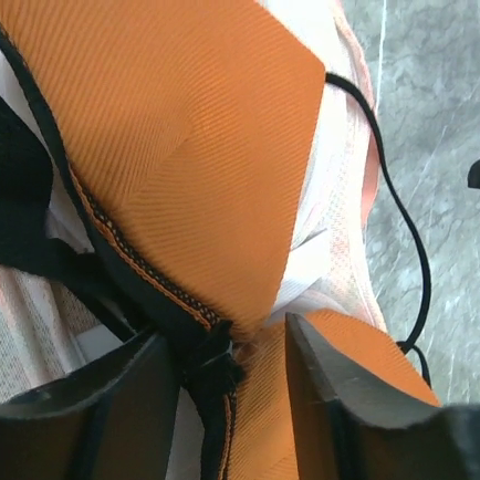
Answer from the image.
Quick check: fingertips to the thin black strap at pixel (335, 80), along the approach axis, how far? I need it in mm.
Approximately 112 mm.

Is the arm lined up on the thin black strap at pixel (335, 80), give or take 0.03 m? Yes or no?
No.

